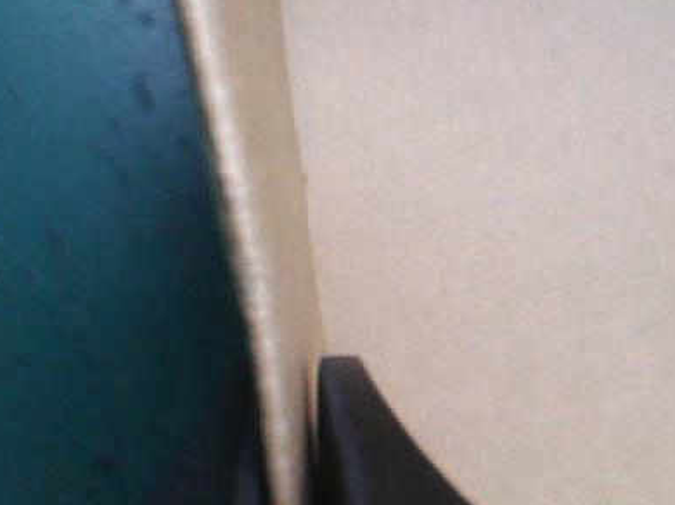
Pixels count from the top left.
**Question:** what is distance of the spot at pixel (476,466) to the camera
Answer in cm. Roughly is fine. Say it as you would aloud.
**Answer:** nineteen centimetres

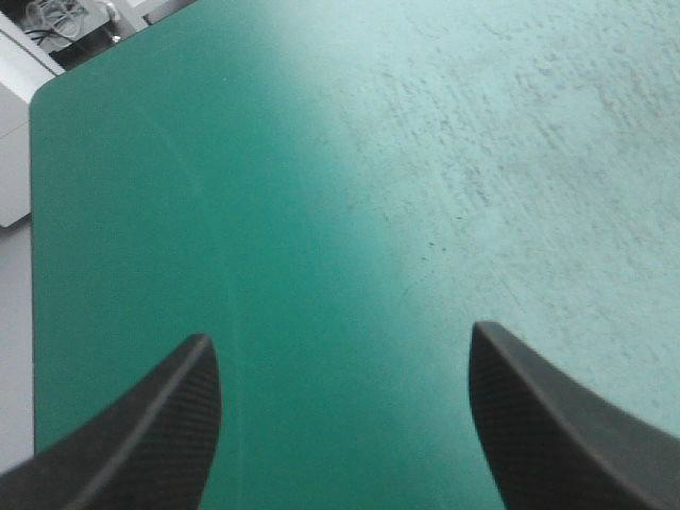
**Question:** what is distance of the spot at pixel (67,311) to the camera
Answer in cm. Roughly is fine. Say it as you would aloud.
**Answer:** fifty centimetres

